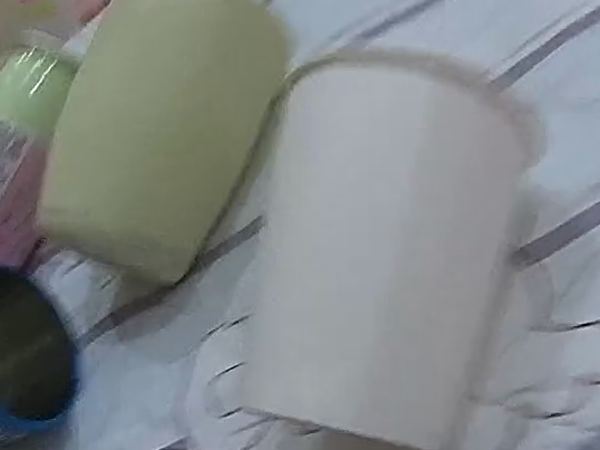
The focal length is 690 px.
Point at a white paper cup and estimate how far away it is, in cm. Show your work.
Location: (398, 164)
Edges: (336, 430), (428, 56)
Apparent span = sqrt((428 - 336)**2 + (430 - 56)**2) = 385 px
Real span ~ 8.5 cm
Distance from the camera = focal length * real span / apparent span = 690 * 8.5 / 385 = 15.2 cm
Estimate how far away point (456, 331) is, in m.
0.155
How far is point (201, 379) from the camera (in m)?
0.218
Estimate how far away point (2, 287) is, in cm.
23.2
